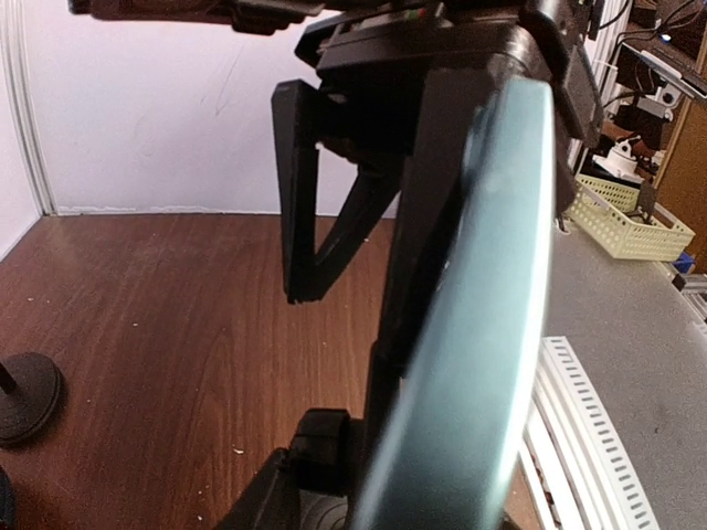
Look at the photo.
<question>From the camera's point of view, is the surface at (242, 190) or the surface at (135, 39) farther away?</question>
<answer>surface at (242, 190)</answer>
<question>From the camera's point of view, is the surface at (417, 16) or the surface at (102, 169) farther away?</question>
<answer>surface at (102, 169)</answer>
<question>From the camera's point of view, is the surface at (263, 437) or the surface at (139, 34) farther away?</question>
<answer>surface at (139, 34)</answer>
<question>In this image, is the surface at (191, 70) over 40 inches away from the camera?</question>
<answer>No.</answer>
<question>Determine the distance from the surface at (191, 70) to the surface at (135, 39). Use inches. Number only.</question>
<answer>4.5</answer>
